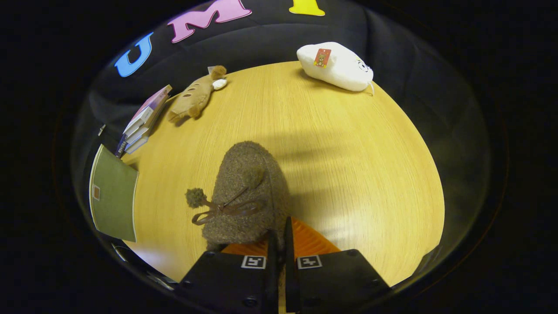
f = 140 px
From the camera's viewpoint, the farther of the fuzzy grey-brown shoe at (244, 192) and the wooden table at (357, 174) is the wooden table.
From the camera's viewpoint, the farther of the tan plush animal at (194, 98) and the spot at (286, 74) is the spot at (286, 74).
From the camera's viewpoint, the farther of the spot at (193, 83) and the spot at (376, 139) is the spot at (193, 83).
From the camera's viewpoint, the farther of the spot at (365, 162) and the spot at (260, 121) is the spot at (260, 121).
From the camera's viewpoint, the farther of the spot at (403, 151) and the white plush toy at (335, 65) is the white plush toy at (335, 65).
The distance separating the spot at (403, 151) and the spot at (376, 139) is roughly 5.5cm.
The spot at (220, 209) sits 11.4cm from the camera.
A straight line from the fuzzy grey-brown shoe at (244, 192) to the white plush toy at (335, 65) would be 29.8cm long.
